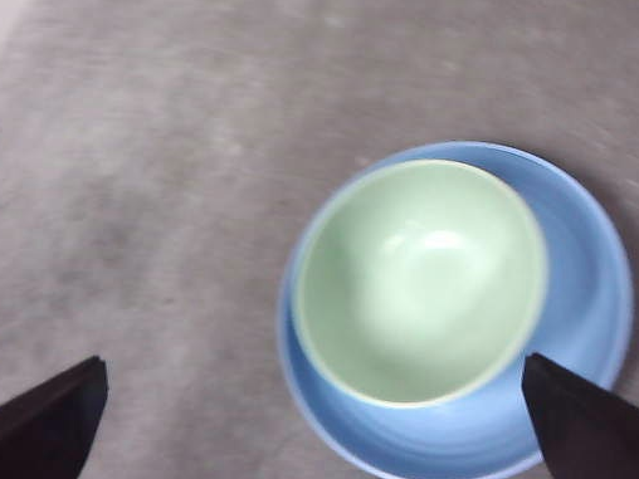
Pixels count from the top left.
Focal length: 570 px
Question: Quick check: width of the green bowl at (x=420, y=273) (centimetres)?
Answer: 14.1 cm

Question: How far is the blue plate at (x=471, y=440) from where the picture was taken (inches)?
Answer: 12.3 in

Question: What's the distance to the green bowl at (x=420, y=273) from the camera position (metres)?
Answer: 0.365 m

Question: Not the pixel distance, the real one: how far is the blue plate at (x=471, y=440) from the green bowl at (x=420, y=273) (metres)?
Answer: 0.104 m

